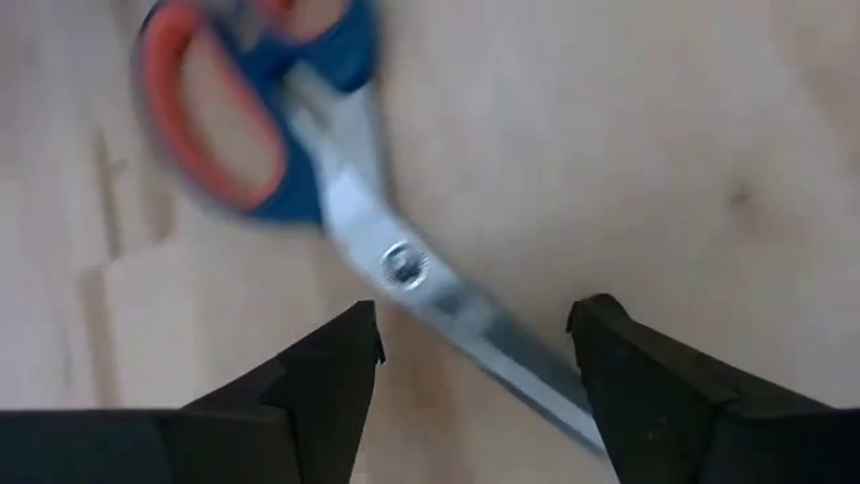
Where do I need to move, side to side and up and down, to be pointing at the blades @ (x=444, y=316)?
0.9cm left and 0.0cm up.
